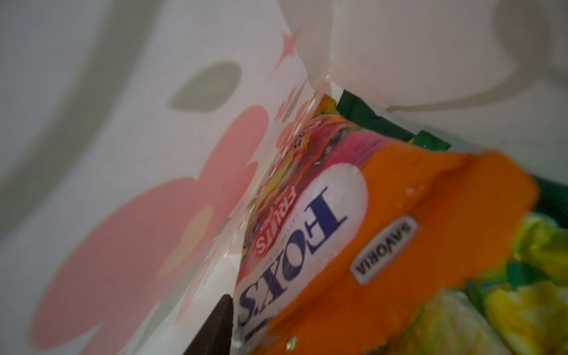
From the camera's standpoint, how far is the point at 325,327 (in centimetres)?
6.4

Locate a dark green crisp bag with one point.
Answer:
(385, 123)

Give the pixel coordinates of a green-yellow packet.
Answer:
[523, 292]
